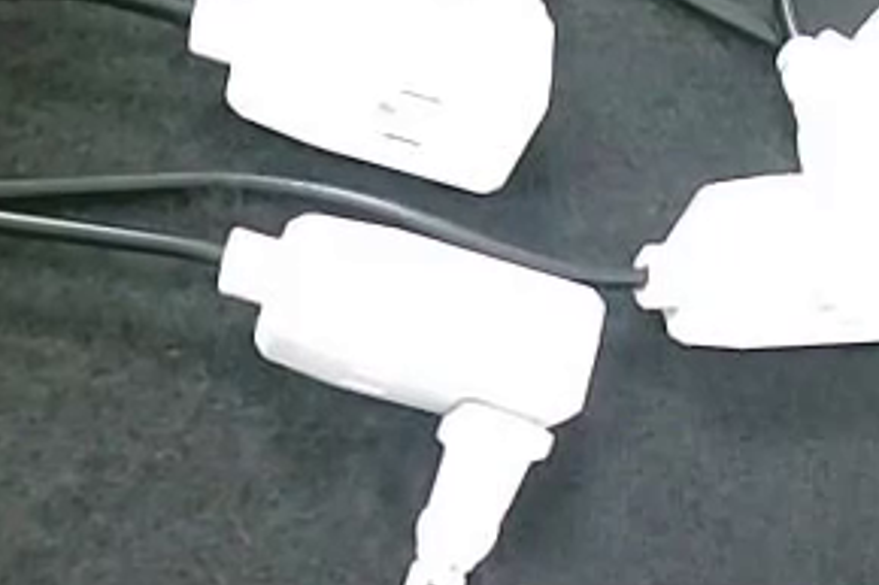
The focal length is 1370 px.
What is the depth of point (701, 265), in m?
0.220
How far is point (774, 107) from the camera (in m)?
0.260
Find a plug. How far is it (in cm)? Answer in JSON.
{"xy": [422, 316], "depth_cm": 19.2}
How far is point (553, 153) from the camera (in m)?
0.241
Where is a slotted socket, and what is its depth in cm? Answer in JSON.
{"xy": [386, 56], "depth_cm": 20.7}
